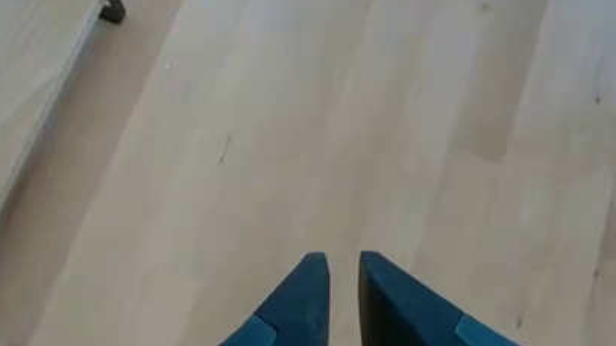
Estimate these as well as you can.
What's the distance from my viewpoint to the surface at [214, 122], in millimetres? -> 372
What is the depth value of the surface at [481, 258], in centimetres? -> 37.8
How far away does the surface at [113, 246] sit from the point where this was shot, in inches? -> 13.5
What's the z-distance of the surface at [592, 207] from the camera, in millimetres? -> 401
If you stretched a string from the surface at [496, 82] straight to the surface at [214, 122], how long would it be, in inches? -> 9.1
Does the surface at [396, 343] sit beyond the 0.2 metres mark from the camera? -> no
